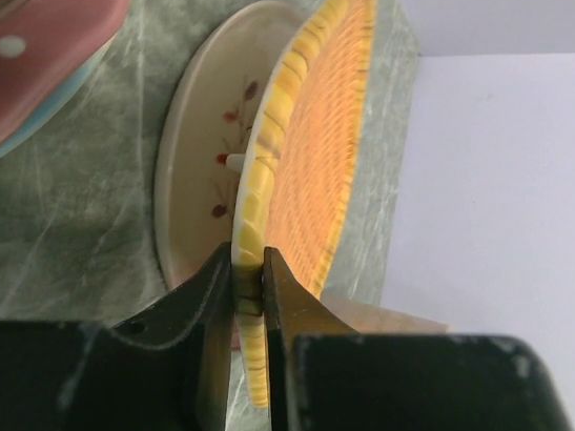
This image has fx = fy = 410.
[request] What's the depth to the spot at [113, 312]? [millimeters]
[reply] 172
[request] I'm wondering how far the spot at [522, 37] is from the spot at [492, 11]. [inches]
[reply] 3.4
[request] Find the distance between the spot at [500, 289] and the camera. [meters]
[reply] 0.616
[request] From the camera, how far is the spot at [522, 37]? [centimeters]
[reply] 55.4
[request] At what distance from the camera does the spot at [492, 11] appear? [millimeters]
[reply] 501
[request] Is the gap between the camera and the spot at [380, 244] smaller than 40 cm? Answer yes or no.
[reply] No.
